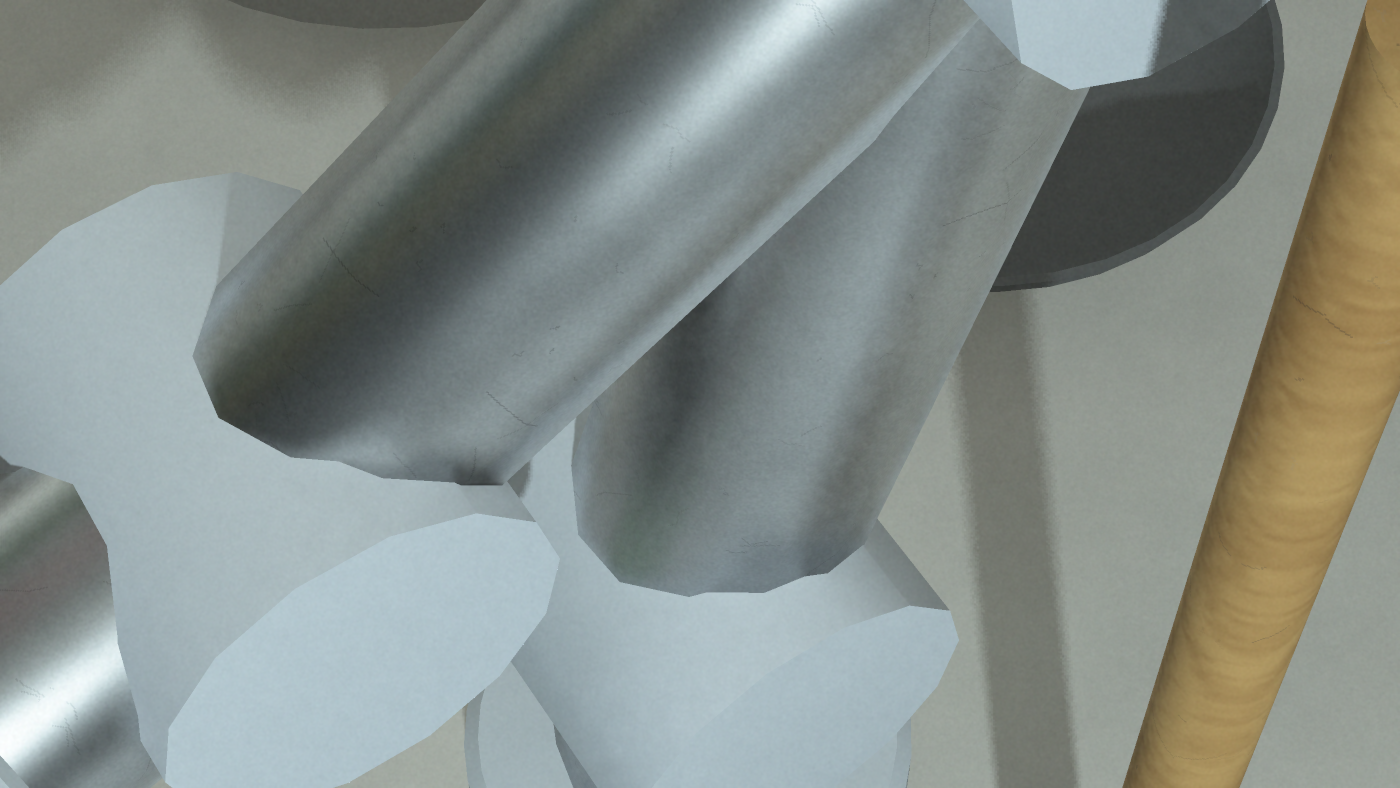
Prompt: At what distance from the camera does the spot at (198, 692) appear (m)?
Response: 0.506 m.

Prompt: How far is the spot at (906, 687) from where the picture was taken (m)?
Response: 0.631 m.

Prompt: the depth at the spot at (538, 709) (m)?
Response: 0.710 m.

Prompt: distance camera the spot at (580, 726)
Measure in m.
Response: 0.604 m.

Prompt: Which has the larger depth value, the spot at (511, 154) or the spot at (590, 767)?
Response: The spot at (590, 767).

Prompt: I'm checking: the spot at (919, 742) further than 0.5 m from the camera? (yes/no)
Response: Yes.

